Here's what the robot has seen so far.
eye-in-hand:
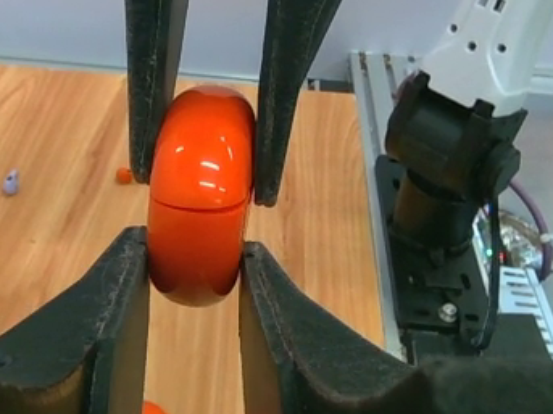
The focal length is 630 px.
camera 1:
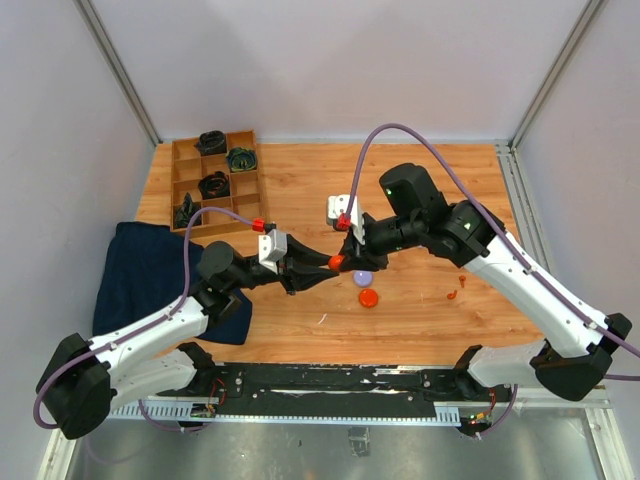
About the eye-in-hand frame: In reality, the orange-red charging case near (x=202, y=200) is 20 millimeters wide.
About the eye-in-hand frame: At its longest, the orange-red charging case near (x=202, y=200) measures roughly 46 millimeters.
